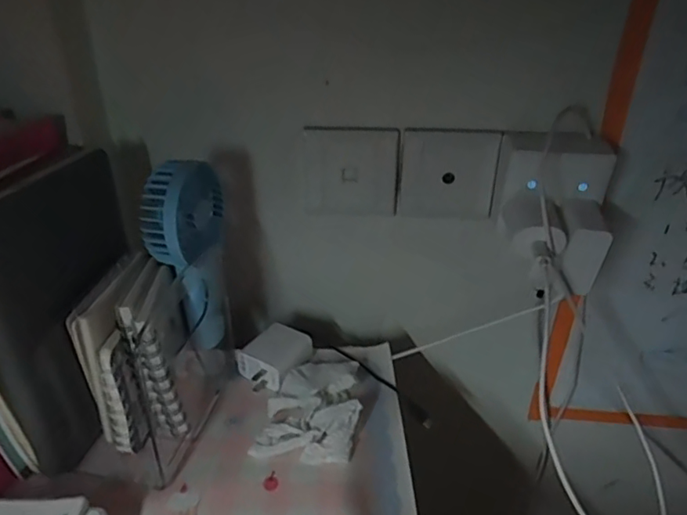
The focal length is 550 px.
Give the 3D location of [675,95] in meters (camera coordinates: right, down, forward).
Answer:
(0.284, -0.138, 0.472)

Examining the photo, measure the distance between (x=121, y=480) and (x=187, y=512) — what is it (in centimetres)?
6.5

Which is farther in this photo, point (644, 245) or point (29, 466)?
point (644, 245)

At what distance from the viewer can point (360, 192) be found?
528 millimetres

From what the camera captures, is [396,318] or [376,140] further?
[396,318]

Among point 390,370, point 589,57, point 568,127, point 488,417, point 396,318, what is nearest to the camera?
point 589,57

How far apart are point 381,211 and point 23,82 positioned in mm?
325

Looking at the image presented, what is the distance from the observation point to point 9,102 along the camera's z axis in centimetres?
46.0

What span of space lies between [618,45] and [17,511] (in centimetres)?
52.9

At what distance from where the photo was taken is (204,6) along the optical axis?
0.50 metres

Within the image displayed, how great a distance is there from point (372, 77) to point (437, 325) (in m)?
0.28

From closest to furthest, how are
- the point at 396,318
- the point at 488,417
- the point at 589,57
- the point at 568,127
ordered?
the point at 589,57, the point at 568,127, the point at 396,318, the point at 488,417

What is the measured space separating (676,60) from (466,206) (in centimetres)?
20.2

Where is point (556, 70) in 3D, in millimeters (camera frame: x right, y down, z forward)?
(169, -149, 438)

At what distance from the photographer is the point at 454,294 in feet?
1.95

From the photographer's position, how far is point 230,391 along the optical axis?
0.50 metres

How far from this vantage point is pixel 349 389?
50.3 cm

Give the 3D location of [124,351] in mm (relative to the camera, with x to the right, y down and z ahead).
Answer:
(-162, 70, 408)

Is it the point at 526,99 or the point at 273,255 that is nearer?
the point at 526,99

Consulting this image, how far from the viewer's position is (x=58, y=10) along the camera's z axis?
0.42m

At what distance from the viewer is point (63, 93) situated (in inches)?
17.49

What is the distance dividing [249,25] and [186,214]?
18.9 centimetres

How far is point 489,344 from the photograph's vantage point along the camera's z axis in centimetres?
62.3
